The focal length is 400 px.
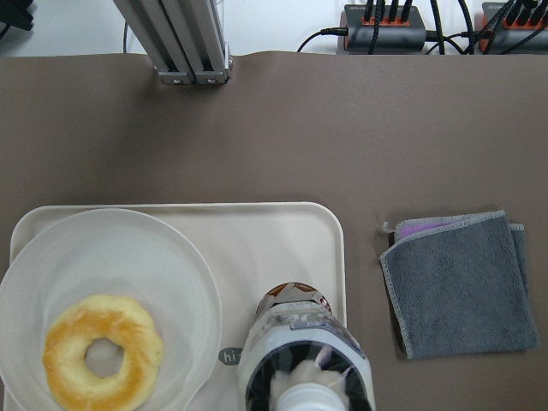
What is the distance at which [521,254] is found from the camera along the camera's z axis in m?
0.38

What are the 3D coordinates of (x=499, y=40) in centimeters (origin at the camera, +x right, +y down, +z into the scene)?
(27.1, -19.7, 47.6)

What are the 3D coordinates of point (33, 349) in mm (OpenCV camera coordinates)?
(-220, 133, 360)

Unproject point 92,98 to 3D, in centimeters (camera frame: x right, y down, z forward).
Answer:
(-18.0, -10.4, 39.2)

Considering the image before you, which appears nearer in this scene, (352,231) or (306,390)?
(306,390)

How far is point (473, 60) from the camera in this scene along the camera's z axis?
39.9cm

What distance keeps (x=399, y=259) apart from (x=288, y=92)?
0.636ft

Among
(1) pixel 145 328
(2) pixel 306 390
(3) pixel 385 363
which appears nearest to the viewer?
(2) pixel 306 390

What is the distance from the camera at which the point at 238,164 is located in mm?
386

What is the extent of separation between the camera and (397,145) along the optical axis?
390 millimetres

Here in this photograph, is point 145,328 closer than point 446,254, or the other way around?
point 145,328

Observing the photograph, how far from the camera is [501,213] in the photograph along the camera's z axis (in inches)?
14.70

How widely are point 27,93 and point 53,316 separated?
0.719 feet

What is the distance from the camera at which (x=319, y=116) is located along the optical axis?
0.39 meters

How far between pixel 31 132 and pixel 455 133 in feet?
1.37

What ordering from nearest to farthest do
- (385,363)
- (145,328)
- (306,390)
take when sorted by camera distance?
(306,390) → (145,328) → (385,363)

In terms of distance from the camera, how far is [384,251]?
0.38 m

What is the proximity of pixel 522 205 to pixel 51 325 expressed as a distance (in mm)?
451

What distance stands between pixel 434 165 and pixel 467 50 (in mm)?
174

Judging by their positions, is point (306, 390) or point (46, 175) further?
point (46, 175)

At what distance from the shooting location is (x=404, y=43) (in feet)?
1.59

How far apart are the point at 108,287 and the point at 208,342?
10.7cm

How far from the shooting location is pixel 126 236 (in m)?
0.37
